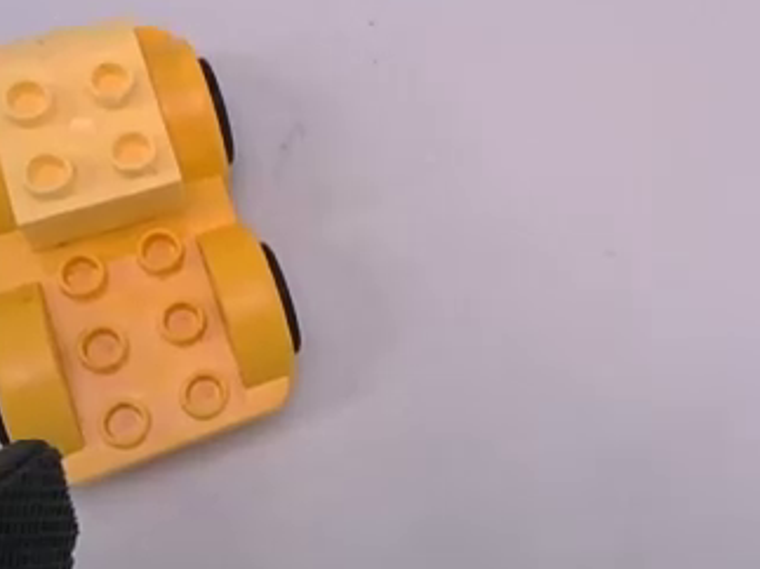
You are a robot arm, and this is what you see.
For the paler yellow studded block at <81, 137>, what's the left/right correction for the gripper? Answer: left: 3.3 in
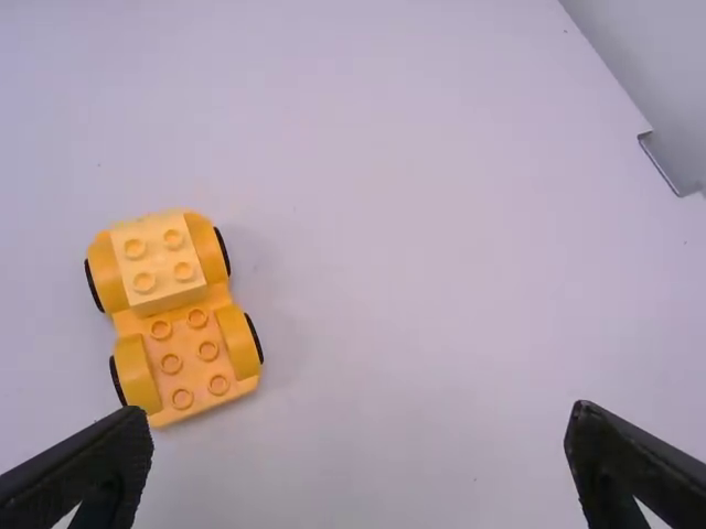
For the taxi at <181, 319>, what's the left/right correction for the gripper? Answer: left: 3.1 in
